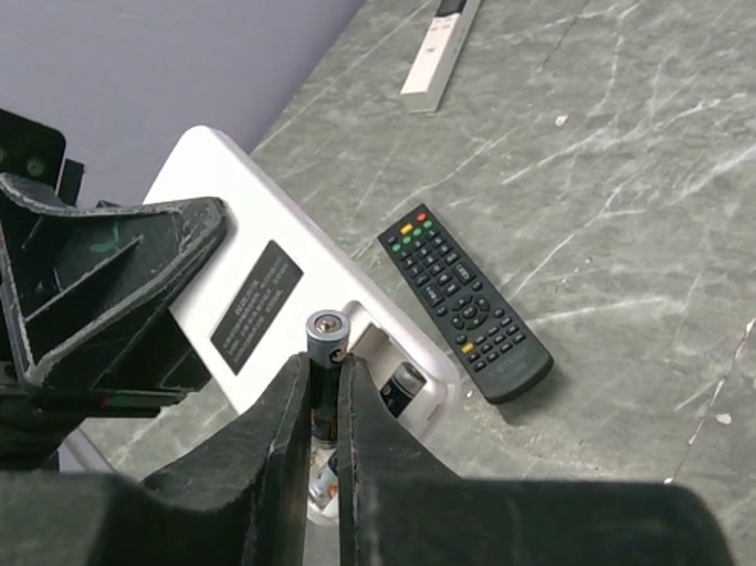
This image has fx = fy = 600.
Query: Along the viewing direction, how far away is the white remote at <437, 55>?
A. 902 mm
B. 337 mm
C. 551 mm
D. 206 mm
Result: C.
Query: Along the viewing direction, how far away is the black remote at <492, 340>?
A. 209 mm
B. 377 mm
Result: B.
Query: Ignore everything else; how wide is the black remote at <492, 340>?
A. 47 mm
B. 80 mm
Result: A.
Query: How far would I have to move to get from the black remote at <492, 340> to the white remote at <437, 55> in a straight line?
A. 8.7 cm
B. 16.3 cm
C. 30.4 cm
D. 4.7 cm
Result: C.
